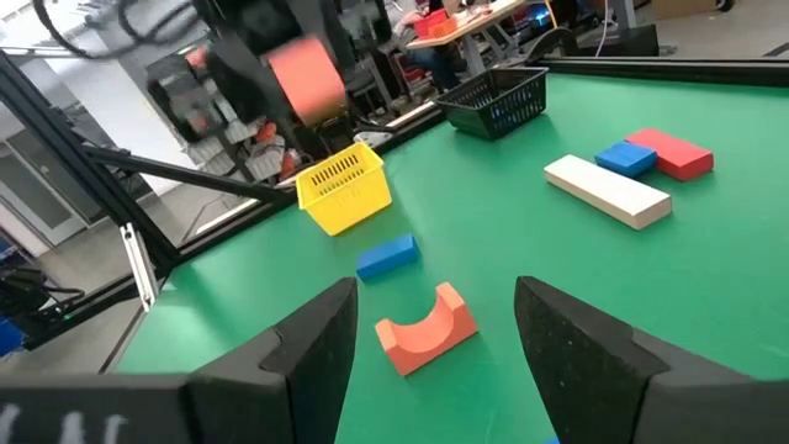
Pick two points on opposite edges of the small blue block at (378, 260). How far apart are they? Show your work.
Real size ≈ 6.5 cm
Edge pixels: (356, 270), (417, 244)
Size in pixels = √((417 − 356)² + (270 − 244)²) = 66 px
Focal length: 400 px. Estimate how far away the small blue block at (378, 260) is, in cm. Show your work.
Distance from the camera = focal length × real size ÷ size in pixels = 400 × 6.5 ÷ 66 = 39.4 cm
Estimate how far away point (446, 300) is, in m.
0.279
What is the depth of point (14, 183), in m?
3.585
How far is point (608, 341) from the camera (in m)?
0.067
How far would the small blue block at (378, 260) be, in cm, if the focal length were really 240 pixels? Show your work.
Distance from the camera = focal length × real size ÷ size in pixels = 240 × 6.5 ÷ 66 = 23.6 cm
